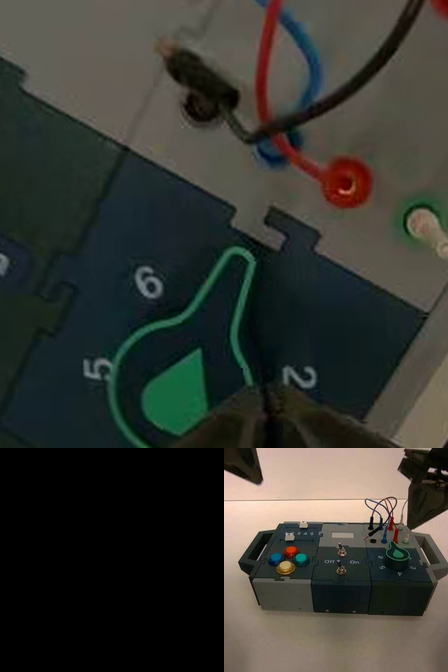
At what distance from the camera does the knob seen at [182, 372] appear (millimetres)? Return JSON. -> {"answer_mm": 191}
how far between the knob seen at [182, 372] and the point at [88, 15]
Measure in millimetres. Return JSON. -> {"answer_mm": 105}
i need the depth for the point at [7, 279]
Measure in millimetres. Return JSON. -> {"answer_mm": 220}
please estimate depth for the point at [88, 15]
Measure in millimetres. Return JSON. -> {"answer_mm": 208}
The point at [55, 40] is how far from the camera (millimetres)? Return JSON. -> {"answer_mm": 211}
